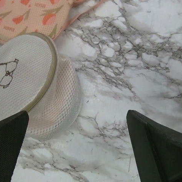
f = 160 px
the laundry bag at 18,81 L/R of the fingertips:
Left.
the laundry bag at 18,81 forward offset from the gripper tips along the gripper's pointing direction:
90 millimetres.
